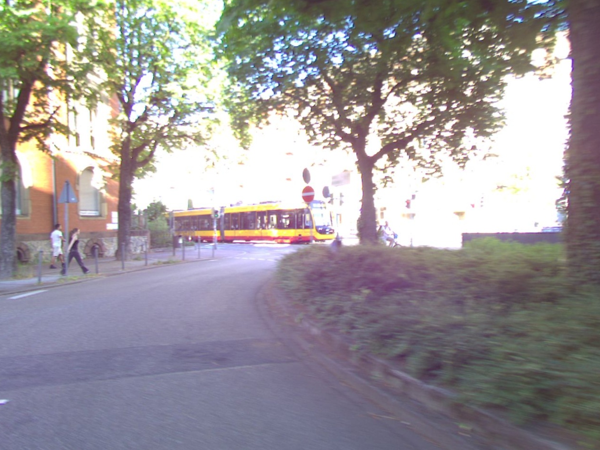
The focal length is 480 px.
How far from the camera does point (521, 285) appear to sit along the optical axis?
228 inches

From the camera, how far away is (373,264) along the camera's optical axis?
704 cm

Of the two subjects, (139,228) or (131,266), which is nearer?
(131,266)

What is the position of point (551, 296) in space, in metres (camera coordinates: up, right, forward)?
(-0.79, 2.86, 5.40)

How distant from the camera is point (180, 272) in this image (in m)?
17.8

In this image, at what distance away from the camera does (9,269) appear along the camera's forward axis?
15180 mm

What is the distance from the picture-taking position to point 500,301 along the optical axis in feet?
17.4

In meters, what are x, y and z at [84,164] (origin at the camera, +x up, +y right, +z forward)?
(2.91, -10.65, 23.62)

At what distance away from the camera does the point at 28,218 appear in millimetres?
20522

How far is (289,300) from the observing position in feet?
27.6

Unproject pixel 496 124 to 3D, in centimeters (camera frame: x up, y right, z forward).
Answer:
(249, 502, 1215)

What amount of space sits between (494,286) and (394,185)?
29.4 feet

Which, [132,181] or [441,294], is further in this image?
[132,181]

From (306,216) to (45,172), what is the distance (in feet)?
67.5

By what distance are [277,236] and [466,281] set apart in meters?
32.3

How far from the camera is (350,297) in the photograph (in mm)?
6247

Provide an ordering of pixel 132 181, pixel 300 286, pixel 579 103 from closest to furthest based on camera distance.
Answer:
1. pixel 579 103
2. pixel 300 286
3. pixel 132 181

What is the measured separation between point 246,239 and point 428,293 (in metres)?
36.3

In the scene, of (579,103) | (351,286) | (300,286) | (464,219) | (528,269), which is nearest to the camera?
(579,103)

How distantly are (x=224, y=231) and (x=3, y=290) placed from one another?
3197 cm

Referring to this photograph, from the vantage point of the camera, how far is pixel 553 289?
5.11 meters

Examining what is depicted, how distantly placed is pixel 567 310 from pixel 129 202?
784 inches

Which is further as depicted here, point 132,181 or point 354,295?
point 132,181
